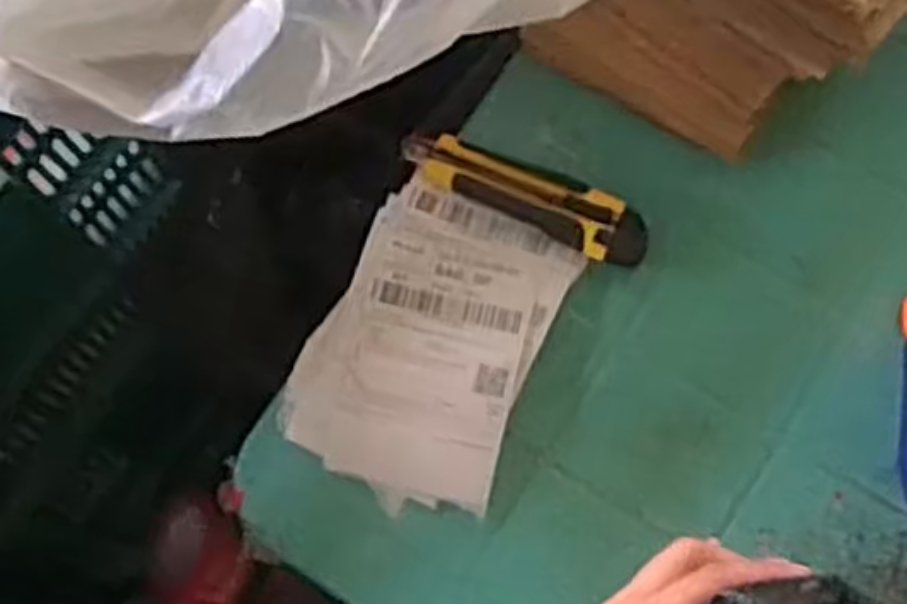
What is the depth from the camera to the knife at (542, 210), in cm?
70.2
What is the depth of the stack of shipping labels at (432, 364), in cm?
68.7
